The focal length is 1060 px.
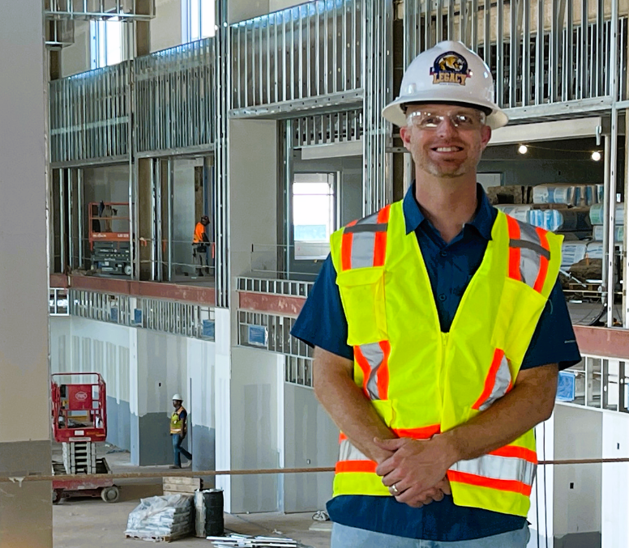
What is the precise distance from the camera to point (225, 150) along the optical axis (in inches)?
892

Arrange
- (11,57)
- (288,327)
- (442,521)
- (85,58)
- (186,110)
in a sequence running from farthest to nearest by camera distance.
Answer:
(85,58) > (186,110) > (288,327) > (11,57) > (442,521)

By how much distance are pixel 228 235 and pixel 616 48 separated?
11013 millimetres

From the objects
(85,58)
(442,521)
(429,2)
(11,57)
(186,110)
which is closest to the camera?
(442,521)

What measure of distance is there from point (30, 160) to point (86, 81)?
82.0 ft

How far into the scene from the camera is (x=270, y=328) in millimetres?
21891

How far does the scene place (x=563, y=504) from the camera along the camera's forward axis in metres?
15.5

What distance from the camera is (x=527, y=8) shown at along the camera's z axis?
50.0 ft

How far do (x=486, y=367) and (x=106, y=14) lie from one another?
80.4 ft

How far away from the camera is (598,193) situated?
1692 centimetres

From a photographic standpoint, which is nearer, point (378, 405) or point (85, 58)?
point (378, 405)

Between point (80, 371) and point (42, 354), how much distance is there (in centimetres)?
2791

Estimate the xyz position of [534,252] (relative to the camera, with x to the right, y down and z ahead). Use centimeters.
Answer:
(60, -6, 289)

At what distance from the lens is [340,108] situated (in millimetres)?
20125

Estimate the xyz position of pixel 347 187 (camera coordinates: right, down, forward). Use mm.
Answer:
(871, -2301, 28109)

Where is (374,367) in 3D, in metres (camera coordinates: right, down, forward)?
(0.16, 0.25, 2.80)

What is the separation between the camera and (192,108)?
24766mm

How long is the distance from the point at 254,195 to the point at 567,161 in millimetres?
7260

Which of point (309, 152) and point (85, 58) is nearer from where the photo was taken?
point (309, 152)

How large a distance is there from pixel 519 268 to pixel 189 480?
66.4ft

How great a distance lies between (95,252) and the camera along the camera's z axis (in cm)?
3303

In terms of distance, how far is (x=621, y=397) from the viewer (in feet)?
45.0
